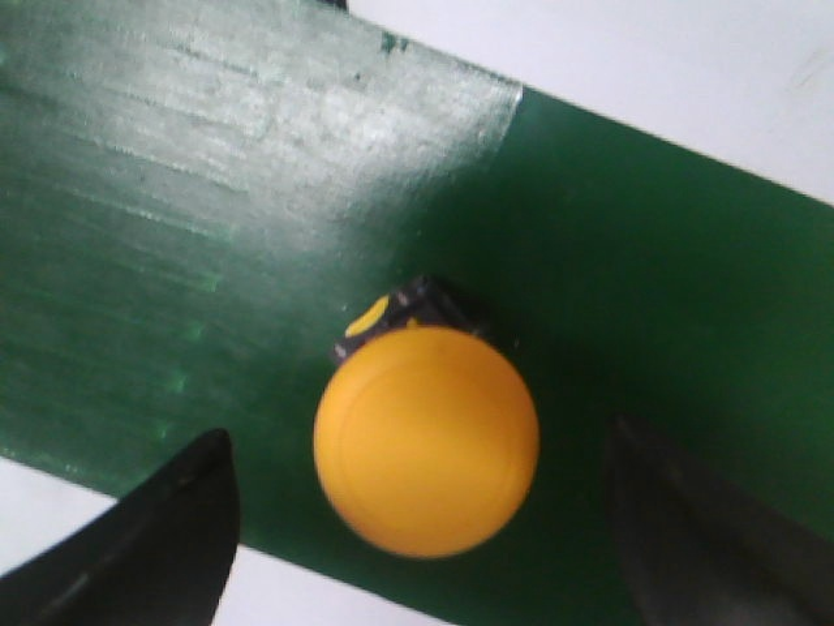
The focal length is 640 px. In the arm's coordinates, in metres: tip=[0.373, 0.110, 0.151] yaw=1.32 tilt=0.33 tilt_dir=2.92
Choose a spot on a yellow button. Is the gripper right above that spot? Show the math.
Yellow button: pixel (426, 437)
Spot straight below the gripper: (424, 472)
Gap right in the image ≈ 0.001 m
Gap up in the image ≈ 0.009 m
Image right, in the arm's axes = (cos(yaw), sin(yaw)) = (cos(1.32), sin(1.32)) = (0.248, 0.969)
Image up, in the arm's axes = (-sin(yaw), cos(yaw)) = (-0.969, 0.248)
Move = gap right * image right + gap up * image up = 0.001 * (0.248, 0.969) + 0.009 * (-0.969, 0.248) = (-0.008, 0.003) m
Goal = tip + move = (0.373, 0.110) + (-0.008, 0.003) = (0.365, 0.113) m
Distance to move = sqrt((-0.008)^2 + 0.003^2) = 0.009 m
Lined up (within 0.02 m)? 0.009 < 0.02, so yes
